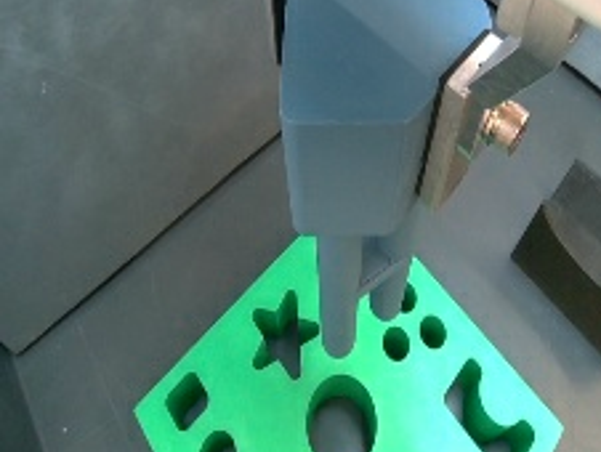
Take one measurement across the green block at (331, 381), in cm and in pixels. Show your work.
Real size ~ 28.0 cm
Edge pixels: (160, 381), (522, 381)
Size in the image = 522 - 160 = 362 px
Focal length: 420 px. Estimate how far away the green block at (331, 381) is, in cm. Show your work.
Distance from the camera = focal length * real size / size in the image = 420 * 28.0 / 362 = 32.5 cm
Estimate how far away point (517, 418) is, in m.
0.311
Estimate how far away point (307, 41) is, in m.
0.134
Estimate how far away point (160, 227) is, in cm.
42.5
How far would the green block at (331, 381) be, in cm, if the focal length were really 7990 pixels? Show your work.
Distance from the camera = focal length * real size / size in the image = 7990 * 28.0 / 362 = 618.0 cm
